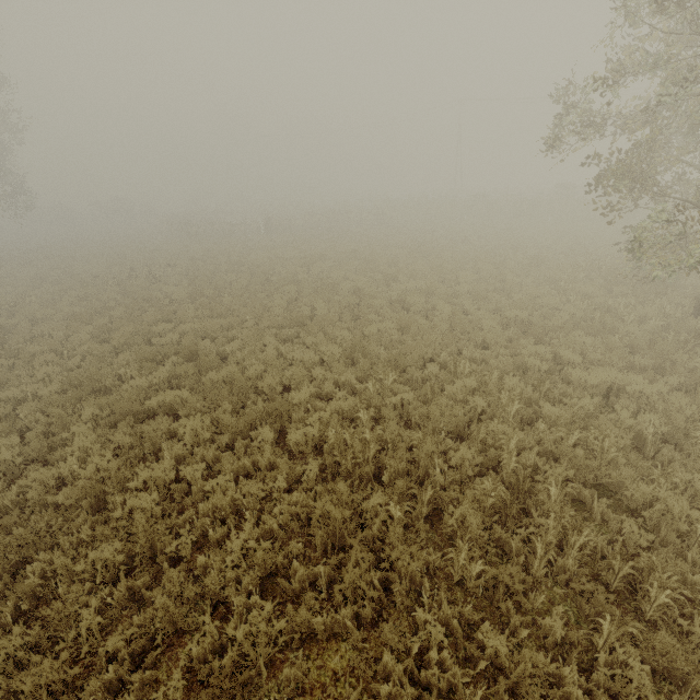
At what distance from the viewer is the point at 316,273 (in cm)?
1750

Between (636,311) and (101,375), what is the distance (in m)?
15.0

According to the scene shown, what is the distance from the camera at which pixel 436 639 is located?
373 cm

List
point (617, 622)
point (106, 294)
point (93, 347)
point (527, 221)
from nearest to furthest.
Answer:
point (617, 622) < point (93, 347) < point (106, 294) < point (527, 221)

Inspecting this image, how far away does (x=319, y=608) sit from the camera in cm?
399

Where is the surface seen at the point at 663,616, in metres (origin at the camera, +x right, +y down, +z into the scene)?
(3.35, 2.84, 3.74)

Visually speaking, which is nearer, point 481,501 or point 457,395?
point 481,501

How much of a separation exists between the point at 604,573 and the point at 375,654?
2947 mm

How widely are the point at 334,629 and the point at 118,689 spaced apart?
7.71 ft

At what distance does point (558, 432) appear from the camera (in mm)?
6227

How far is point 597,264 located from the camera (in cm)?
1479

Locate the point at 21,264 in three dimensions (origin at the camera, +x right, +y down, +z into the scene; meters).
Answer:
(-22.82, -5.96, 24.30)

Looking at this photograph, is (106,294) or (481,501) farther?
(106,294)

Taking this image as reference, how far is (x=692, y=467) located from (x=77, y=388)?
1300 cm

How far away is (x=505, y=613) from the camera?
4.16 meters

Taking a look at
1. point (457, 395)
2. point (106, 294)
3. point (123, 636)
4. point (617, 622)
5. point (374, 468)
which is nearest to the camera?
point (617, 622)

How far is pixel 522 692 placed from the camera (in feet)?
11.1

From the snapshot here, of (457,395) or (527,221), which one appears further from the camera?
(527,221)

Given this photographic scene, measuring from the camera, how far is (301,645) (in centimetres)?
401

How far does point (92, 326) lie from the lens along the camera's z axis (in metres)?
12.4

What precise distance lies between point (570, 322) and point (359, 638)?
947cm
